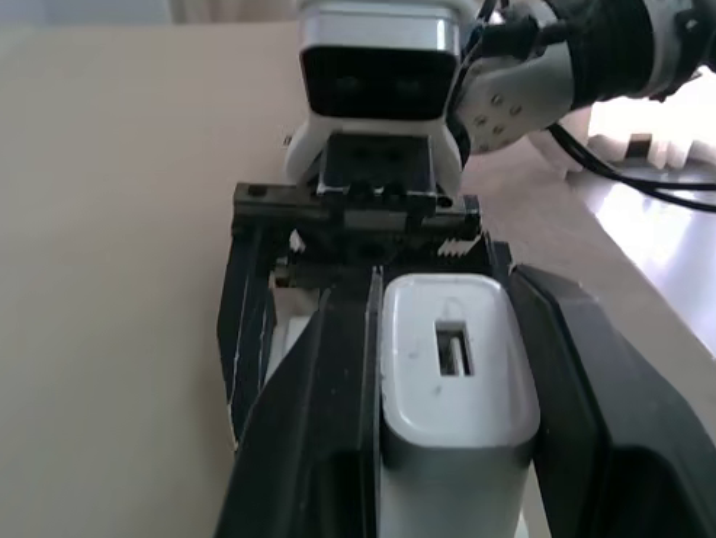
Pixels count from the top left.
**quick check: the white charger at 449,380 or pixel 519,234 closer to cam? Tell me briefly.**
The white charger at 449,380 is nearer.

**How far is pixel 403,422 from where the picture was taken? I need it in centimetres. Tell me briefly.**
Roughly 7.6 cm from the viewpoint.

**please estimate depth for pixel 498,447
I need it in centimetres. Tell me briefly.**
Around 7.4 cm.

